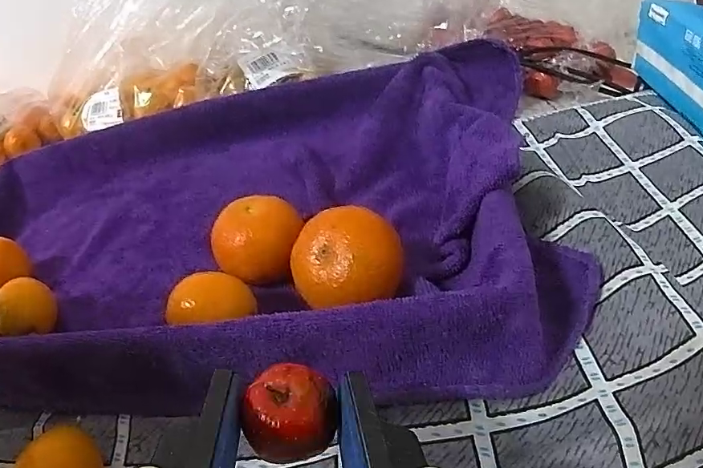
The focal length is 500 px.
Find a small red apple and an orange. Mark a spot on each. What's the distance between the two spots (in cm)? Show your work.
Small red apple: at (290, 410), depth ≈ 10.8 cm
Orange: at (348, 255), depth ≈ 16.8 cm
Difference in the image plane ≈ 4.1 cm
Depth difference = 16.8 - 10.8 = 6.0 cm
Straight-line distance = √(difference in the image plane² + depth difference²) = √(4.1² + 6.0²) = 7.3 cm
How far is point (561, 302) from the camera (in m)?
0.160
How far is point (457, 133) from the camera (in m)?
0.208
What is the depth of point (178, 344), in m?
0.155
